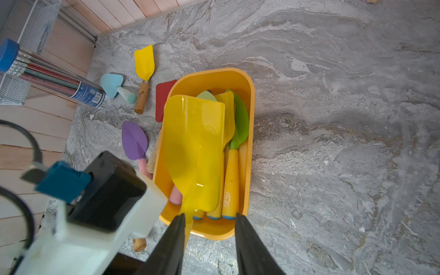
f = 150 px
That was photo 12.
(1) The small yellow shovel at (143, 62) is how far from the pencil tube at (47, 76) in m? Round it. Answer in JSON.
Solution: {"result_m": 0.22}
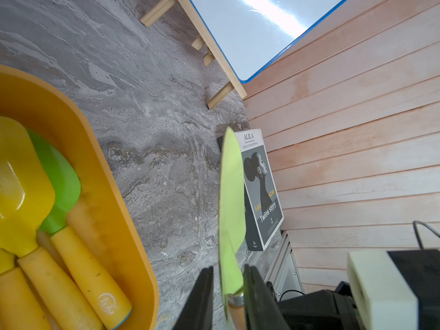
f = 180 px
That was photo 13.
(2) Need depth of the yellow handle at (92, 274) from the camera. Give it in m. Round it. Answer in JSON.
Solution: {"result_m": 0.18}
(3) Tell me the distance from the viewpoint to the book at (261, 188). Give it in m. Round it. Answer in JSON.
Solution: {"result_m": 0.48}
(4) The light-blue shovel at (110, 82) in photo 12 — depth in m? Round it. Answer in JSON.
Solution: {"result_m": 0.48}
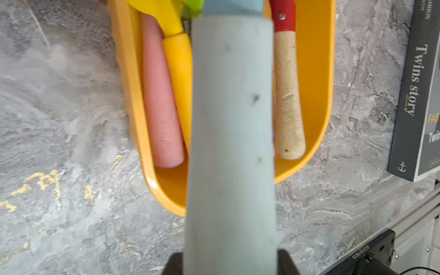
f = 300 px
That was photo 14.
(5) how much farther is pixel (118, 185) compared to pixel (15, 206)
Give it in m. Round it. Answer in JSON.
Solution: {"result_m": 0.03}
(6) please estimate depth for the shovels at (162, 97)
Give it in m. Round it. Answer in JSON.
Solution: {"result_m": 0.19}
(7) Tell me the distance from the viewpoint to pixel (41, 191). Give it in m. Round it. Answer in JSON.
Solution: {"result_m": 0.20}
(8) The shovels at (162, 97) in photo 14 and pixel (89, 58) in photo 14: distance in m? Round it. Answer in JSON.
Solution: {"result_m": 0.05}
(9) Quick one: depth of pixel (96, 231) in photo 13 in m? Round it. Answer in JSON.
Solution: {"result_m": 0.21}
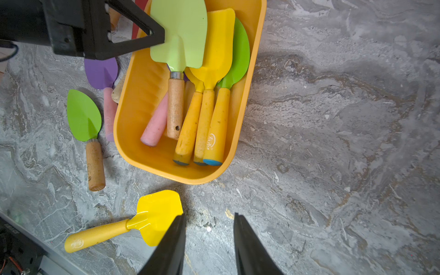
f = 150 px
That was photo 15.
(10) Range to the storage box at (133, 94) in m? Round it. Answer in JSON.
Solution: {"result_m": 0.22}
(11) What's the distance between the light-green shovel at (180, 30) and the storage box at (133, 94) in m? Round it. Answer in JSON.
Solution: {"result_m": 0.10}
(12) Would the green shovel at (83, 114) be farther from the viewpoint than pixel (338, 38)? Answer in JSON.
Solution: {"result": true}
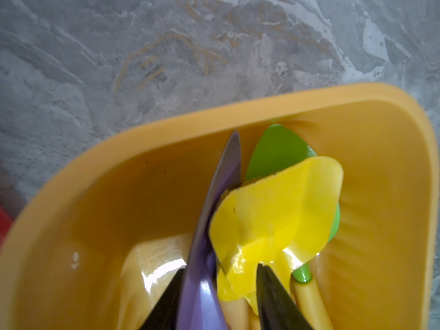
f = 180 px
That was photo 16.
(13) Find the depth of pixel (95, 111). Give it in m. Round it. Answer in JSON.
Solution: {"result_m": 0.09}
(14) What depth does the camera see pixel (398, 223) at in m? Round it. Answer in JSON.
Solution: {"result_m": 0.09}
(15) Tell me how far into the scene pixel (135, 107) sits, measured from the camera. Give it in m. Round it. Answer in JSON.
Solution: {"result_m": 0.10}
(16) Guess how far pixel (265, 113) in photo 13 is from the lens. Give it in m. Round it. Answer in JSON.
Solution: {"result_m": 0.60}
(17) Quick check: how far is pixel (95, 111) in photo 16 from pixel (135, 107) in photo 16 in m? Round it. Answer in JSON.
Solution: {"result_m": 0.02}
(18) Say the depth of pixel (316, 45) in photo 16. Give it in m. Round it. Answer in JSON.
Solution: {"result_m": 0.13}
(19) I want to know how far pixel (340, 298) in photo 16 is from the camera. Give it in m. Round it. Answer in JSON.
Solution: {"result_m": 0.13}
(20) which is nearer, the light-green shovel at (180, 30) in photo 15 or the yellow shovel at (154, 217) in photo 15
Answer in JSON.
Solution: {"result": "light-green shovel"}
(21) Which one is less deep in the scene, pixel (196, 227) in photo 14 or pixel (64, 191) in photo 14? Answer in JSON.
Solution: {"result": "pixel (196, 227) in photo 14"}
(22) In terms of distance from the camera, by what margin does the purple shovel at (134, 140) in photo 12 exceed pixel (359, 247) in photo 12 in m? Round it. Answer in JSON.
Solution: {"result_m": 0.19}
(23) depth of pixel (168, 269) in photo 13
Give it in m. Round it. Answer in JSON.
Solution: {"result_m": 0.27}
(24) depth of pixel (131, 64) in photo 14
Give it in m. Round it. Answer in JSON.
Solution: {"result_m": 0.14}
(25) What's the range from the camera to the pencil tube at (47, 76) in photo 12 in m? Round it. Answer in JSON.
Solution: {"result_m": 0.37}
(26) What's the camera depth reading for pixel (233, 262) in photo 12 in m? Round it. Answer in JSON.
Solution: {"result_m": 0.25}
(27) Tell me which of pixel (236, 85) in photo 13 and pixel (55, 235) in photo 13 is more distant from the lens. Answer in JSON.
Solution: {"result": "pixel (236, 85) in photo 13"}
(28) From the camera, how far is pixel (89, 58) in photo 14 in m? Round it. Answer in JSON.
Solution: {"result_m": 0.19}
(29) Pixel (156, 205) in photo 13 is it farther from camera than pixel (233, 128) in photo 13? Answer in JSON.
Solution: {"result": false}
